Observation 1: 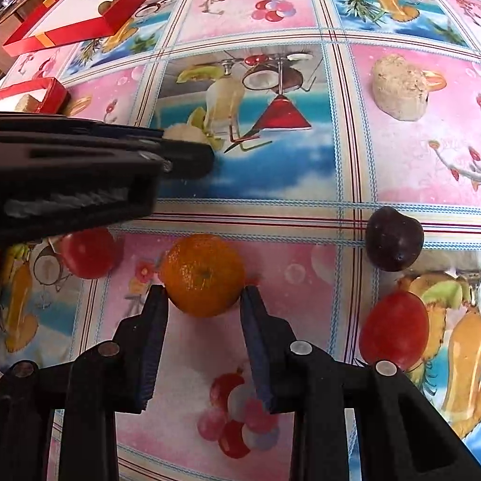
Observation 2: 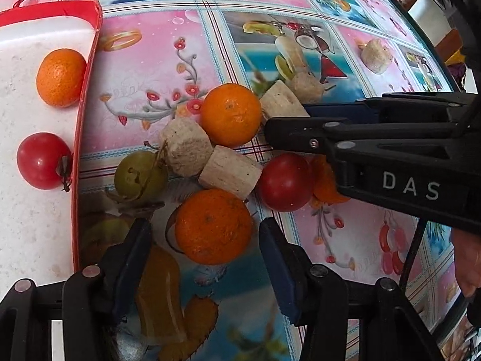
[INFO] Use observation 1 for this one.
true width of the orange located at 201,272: 0.036 meters
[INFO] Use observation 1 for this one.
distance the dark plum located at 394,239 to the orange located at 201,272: 0.083 meters
